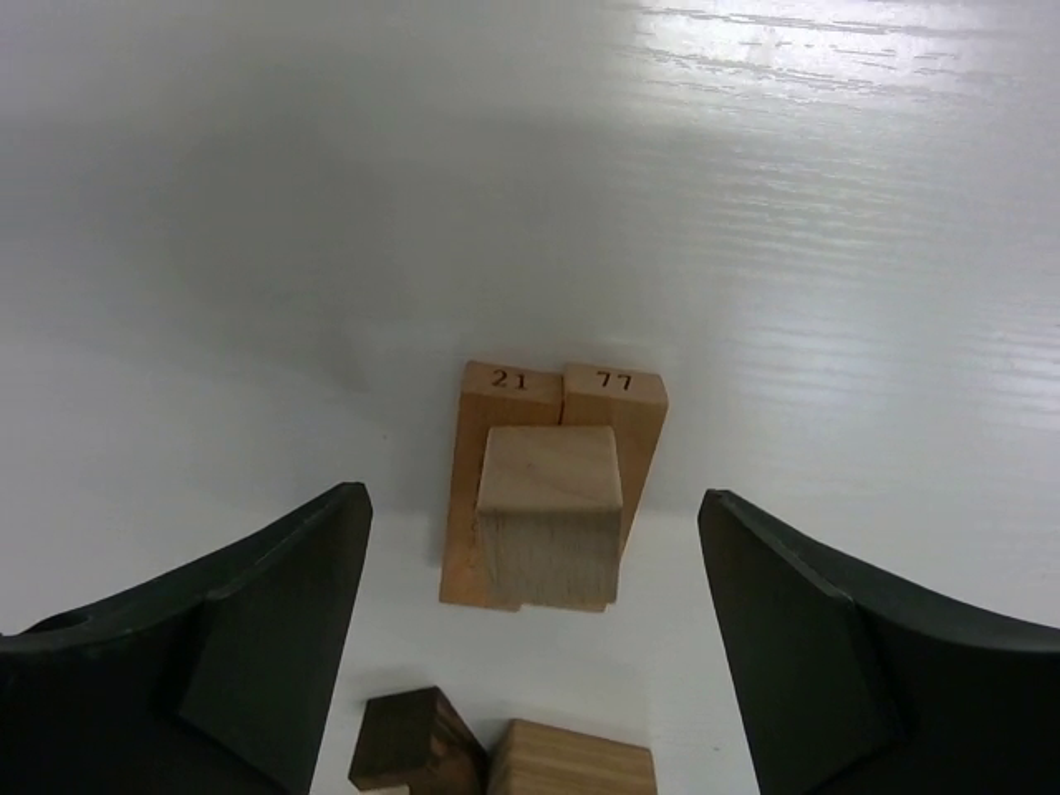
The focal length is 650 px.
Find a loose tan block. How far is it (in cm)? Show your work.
Location: (572, 766)
Edge pixels: (492, 757), (651, 757)
Size in pixels = 651 - 492 = 159 px
Actual size ~ 6.1 cm
Depth = focal length * actual size / size in pixels = 650 * 6.1 / 159 = 24.9 cm
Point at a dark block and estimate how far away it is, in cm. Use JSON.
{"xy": [414, 741], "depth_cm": 21.9}
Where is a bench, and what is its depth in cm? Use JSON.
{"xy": [828, 249], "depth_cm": 14.5}
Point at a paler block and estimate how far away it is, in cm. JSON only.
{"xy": [549, 472], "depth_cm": 14.0}
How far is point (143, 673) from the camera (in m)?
0.065
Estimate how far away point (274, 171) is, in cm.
13.8
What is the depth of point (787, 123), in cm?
13.1
